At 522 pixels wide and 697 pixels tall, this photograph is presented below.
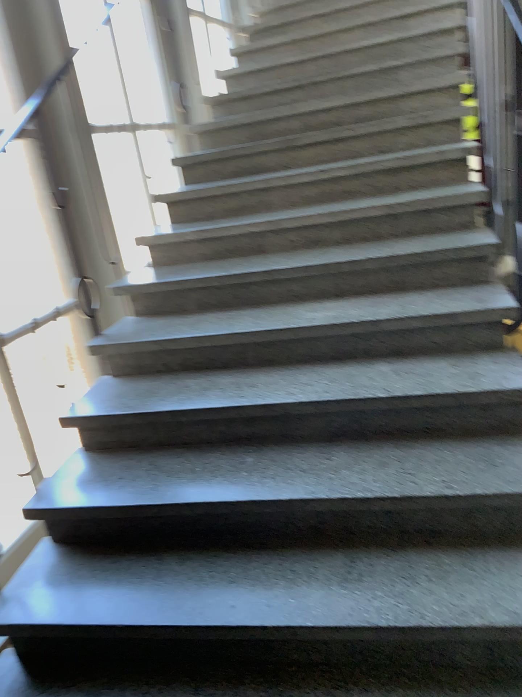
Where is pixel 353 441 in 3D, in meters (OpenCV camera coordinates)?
(0.31, 0.33, 1.90)

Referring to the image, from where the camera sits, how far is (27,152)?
2.85 metres

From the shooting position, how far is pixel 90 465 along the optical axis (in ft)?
6.60

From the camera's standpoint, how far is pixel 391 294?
2264 mm

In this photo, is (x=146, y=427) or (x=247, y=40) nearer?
(x=146, y=427)

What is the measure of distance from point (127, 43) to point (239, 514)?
11.1 ft

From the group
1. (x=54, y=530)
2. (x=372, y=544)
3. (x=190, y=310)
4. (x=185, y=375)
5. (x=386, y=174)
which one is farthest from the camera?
(x=386, y=174)

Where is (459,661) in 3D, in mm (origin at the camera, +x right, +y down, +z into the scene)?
(487, 781, 1414)

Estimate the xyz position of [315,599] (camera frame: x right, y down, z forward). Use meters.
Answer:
(0.14, 0.66, 1.50)

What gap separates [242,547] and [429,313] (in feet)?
3.30

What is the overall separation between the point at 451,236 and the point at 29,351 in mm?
1897

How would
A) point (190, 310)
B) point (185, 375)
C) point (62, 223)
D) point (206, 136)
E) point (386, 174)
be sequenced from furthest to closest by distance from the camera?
point (206, 136) → point (62, 223) → point (386, 174) → point (190, 310) → point (185, 375)

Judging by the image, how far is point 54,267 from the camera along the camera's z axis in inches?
118

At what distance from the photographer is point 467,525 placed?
5.37ft

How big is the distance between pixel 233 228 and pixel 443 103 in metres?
1.29

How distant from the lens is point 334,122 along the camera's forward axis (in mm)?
3143

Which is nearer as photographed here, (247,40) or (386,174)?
(386,174)

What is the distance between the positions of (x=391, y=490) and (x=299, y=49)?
3323 mm

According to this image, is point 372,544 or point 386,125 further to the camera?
point 386,125

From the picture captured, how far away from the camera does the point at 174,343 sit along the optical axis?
2.27 meters

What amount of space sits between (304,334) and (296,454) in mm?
478

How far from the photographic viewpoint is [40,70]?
2793 mm

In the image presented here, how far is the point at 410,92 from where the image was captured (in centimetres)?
313
